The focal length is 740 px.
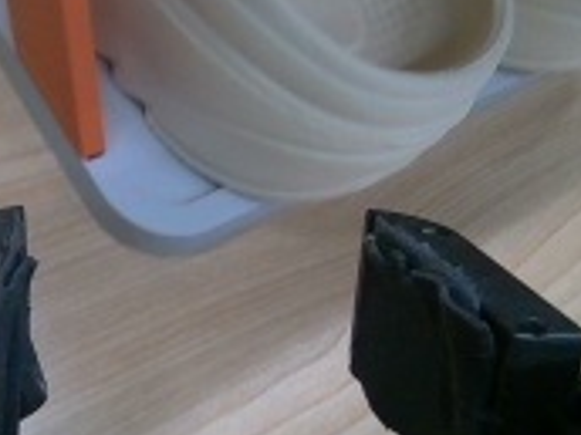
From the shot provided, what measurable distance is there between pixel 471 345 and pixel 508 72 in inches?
7.96

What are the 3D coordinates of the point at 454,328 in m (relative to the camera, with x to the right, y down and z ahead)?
(0.017, 0.012, 0.086)

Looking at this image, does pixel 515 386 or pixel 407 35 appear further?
pixel 407 35

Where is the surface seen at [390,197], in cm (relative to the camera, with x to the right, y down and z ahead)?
(2.9, -0.6, 23.8)

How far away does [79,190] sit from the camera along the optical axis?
0.623 feet

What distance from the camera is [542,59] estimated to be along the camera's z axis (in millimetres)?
255

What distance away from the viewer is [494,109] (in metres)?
0.276

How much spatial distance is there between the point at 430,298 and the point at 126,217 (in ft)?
0.352

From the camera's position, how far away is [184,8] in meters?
0.171

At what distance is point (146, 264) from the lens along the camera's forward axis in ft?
0.627

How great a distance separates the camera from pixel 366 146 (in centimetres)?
18.0

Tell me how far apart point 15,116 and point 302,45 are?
0.274 feet

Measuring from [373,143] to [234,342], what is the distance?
6.1cm

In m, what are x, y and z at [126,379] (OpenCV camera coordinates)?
(-0.040, 0.040, 0.175)

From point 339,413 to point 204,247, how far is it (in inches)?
2.19

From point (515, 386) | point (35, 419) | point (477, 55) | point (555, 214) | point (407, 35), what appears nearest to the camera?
point (515, 386)

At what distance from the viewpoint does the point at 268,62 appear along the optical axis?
167mm

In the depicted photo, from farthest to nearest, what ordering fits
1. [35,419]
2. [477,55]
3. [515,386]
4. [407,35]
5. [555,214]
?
1. [555,214]
2. [407,35]
3. [477,55]
4. [35,419]
5. [515,386]

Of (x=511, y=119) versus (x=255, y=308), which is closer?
(x=255, y=308)

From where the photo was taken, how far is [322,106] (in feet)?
0.559

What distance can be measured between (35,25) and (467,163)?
14.8 centimetres

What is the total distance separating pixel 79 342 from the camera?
6.83 inches

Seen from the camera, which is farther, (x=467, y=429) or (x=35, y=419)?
(x=35, y=419)
